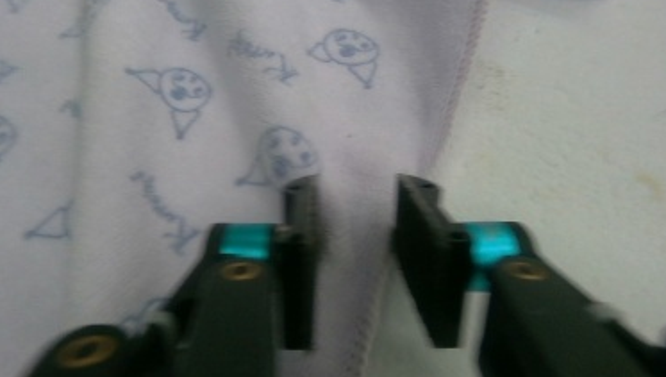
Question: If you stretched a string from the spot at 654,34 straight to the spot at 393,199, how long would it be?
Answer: about 0.132 m

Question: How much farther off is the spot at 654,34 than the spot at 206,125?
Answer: about 0.026 m

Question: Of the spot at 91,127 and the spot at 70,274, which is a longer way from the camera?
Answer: the spot at 91,127

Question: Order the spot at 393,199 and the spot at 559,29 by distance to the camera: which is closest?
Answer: the spot at 393,199

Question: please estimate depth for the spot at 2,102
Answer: about 0.136 m

